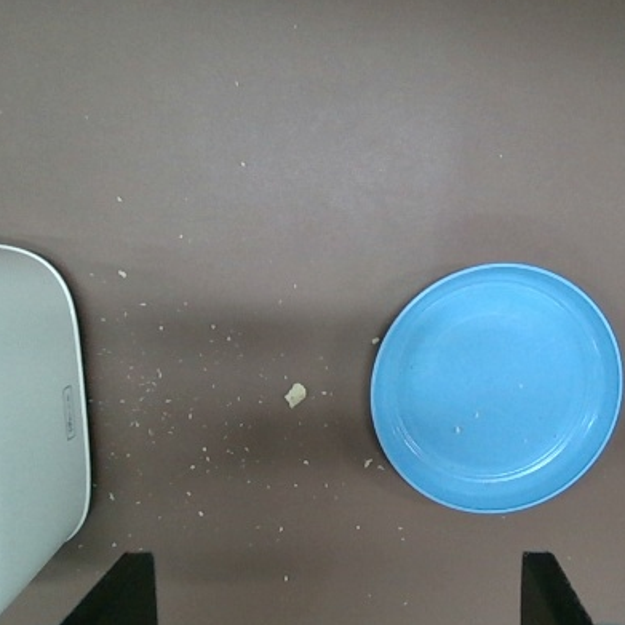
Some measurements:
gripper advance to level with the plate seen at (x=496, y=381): 328 millimeters
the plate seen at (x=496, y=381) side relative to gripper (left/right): Right
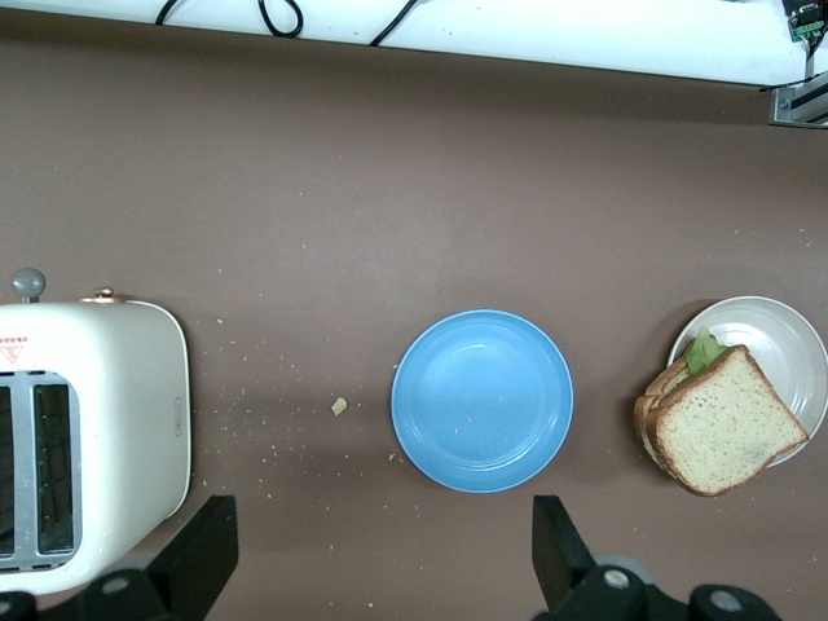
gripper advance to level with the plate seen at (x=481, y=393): 386 millimeters
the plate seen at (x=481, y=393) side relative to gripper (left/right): Right
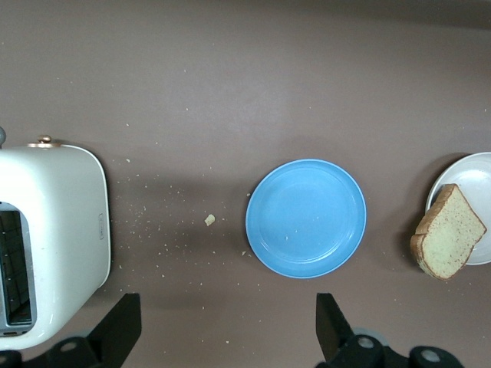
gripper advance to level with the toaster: 153 millimeters
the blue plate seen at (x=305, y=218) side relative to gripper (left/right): Right
